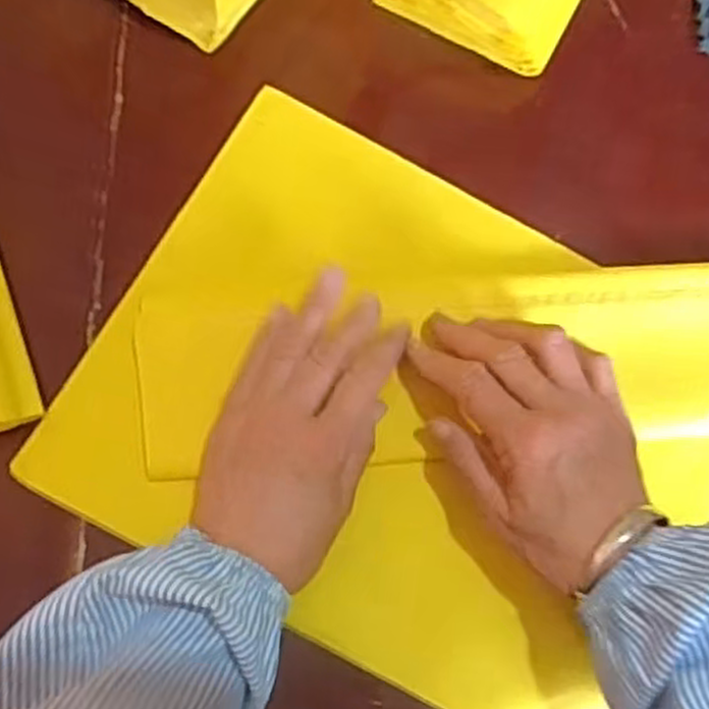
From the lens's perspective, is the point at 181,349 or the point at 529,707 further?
the point at 181,349

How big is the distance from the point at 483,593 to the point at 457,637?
1.12 inches

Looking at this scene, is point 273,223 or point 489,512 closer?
point 489,512

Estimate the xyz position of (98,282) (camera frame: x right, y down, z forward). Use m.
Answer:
(-0.143, -0.036, 0.481)

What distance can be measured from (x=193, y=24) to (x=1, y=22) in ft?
0.38

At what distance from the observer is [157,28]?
53.4 cm

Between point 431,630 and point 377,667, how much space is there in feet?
0.12

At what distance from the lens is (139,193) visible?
503 millimetres

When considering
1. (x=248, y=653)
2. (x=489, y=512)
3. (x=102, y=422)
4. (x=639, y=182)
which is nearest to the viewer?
(x=248, y=653)

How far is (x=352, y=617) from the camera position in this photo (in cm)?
43.0

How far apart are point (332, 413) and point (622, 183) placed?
9.36 inches

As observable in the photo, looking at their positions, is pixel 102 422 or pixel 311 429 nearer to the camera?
pixel 311 429

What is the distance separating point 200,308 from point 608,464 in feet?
0.79

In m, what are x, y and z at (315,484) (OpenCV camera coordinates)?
(-0.019, 0.066, 0.394)

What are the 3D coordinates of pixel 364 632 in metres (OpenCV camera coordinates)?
(0.006, 0.156, 0.428)

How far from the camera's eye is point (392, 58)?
0.53 meters

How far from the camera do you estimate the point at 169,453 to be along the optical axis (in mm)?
448

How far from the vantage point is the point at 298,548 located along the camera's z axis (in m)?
0.39

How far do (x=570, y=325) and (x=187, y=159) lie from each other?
246 millimetres

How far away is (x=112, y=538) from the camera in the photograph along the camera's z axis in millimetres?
437

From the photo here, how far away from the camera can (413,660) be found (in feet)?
1.39

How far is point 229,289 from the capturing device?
471 millimetres

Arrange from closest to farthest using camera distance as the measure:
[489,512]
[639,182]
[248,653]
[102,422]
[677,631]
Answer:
[677,631] → [248,653] → [489,512] → [102,422] → [639,182]
